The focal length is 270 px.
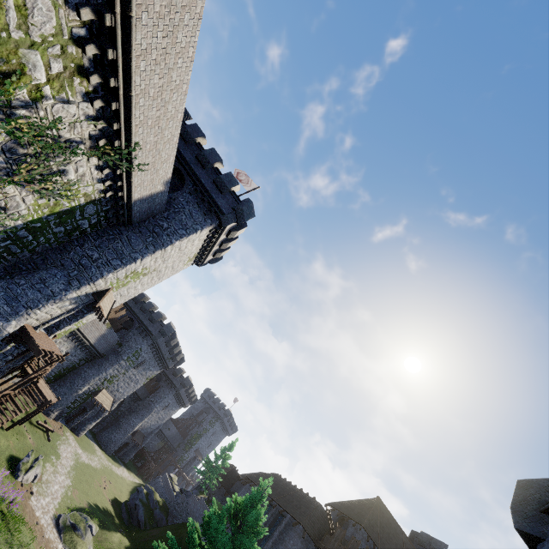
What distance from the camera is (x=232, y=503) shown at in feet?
49.0

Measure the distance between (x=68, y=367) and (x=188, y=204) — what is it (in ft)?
91.2

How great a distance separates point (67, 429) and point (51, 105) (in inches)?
1674

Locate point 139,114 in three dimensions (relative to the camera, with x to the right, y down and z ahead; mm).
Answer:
(-5595, -6625, 11367)

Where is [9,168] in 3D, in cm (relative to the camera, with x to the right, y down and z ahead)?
(-1012, -404, 1046)

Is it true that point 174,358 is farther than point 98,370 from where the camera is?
Yes

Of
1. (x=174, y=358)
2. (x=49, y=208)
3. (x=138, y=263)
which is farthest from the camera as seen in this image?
(x=174, y=358)

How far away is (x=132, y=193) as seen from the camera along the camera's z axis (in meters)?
15.9

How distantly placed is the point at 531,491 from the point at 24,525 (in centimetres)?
2660

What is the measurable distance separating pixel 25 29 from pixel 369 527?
50607 mm

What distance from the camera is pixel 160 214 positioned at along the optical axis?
66.9 feet

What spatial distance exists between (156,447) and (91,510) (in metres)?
43.1

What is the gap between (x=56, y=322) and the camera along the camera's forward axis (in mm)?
20781

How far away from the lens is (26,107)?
29.5 feet

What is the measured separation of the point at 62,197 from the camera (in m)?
13.1

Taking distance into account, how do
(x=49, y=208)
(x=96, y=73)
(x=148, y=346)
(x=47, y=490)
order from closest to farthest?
(x=96, y=73), (x=49, y=208), (x=47, y=490), (x=148, y=346)

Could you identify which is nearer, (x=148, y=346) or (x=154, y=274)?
(x=154, y=274)

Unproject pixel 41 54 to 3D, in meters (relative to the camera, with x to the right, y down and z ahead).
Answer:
(-6.78, -6.41, 8.00)

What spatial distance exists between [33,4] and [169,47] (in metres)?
3.77

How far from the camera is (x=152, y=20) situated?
8531 mm

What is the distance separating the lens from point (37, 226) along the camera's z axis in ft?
46.7

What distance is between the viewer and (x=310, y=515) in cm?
2961

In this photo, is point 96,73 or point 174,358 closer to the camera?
point 96,73
